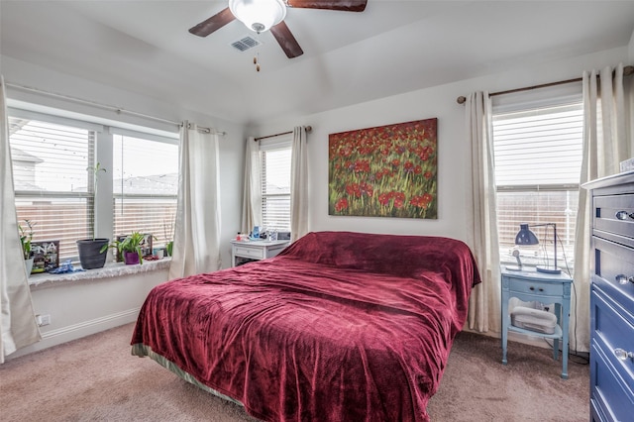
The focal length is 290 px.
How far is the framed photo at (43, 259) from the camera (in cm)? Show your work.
Opposite edges: (45, 240), (45, 272)
Actual size ≈ 29.2 cm
Size in the image = 272 − 240 = 32 px
Distance = focal length × actual size / size in the image = 290 × 29.2 / 32 = 264.6 cm
